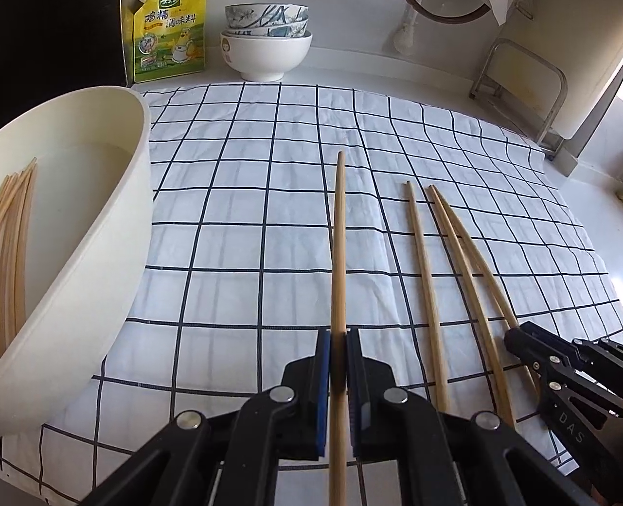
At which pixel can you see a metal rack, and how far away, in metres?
[518,78], 0.376 metres

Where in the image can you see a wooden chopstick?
(339, 238)

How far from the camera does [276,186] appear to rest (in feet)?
0.770

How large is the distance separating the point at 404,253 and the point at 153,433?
0.652ft

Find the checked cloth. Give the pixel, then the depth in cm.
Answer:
(251, 238), 20.0 cm

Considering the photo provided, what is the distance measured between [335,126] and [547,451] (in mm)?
360

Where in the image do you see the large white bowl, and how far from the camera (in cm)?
(110, 228), 10.2 cm

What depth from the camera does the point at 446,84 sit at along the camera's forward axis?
1.614 ft

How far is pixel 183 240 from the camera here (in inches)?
7.58

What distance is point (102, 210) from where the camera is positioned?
0.319 ft

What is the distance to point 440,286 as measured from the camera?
0.195 metres

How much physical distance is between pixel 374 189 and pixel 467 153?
17.9 cm

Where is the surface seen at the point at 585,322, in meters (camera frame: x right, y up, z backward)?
(0.256, -0.064, -0.185)

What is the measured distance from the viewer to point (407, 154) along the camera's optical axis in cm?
29.5

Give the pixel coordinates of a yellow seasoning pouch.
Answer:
[168, 31]

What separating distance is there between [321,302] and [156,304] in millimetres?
102

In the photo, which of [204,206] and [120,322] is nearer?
[120,322]

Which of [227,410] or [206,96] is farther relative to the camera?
[206,96]

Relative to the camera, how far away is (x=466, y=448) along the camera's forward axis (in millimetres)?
57

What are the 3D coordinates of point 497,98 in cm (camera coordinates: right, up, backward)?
(39.8, 34.8, -49.6)

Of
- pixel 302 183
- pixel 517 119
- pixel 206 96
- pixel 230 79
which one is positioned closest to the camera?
pixel 302 183

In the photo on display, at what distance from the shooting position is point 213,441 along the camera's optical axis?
65 millimetres
